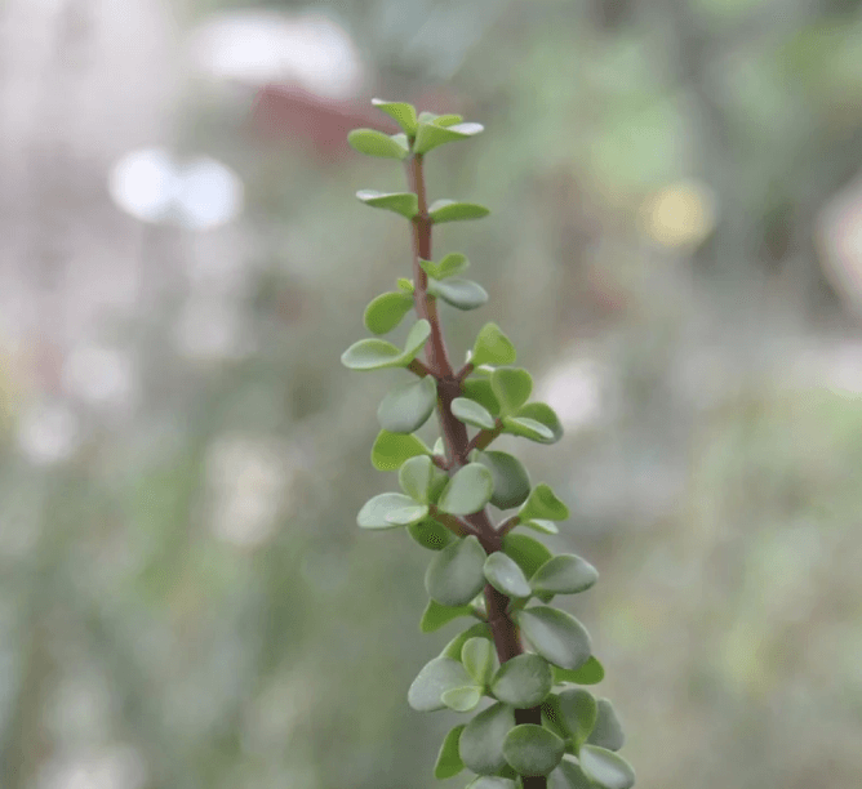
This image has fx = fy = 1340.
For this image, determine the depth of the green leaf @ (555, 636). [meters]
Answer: 0.233 m
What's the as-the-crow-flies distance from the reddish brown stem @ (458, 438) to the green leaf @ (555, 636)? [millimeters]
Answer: 41 mm
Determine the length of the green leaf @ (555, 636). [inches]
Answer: 0.6 in
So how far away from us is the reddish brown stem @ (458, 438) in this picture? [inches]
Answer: 9.8 in
